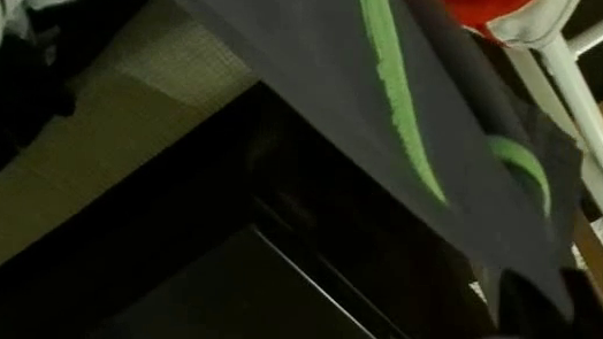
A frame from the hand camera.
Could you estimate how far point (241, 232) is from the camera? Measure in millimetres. 756 mm.
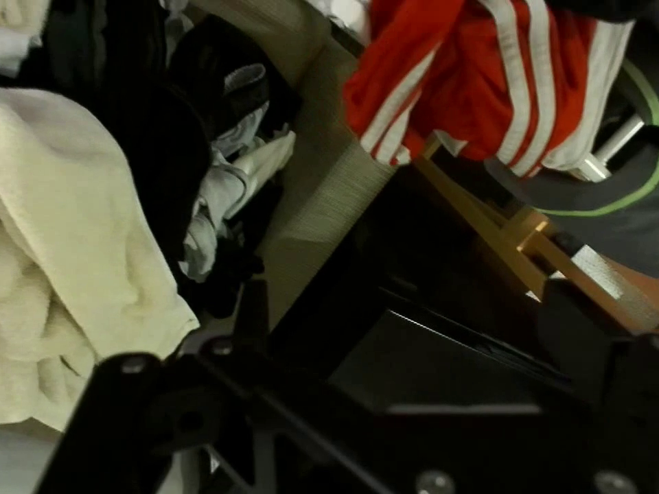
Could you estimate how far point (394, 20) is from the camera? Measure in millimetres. 260 mm.
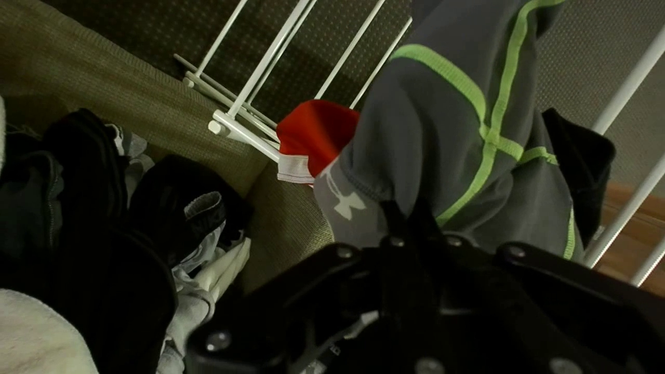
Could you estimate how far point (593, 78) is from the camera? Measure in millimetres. 1898 mm.
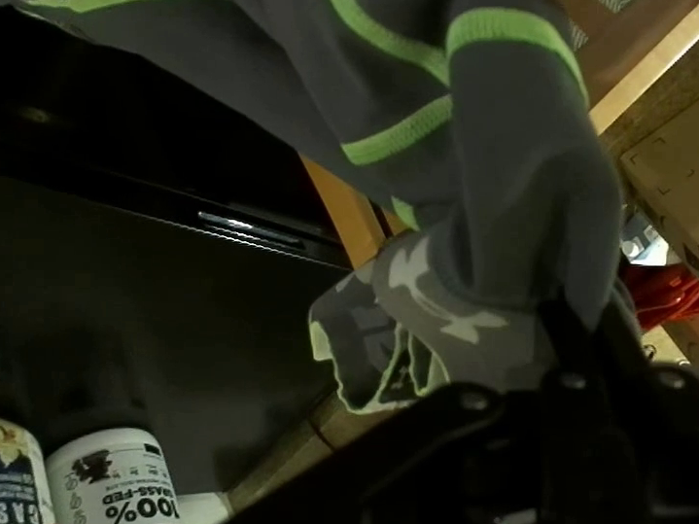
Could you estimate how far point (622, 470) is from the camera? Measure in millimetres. 91 mm.
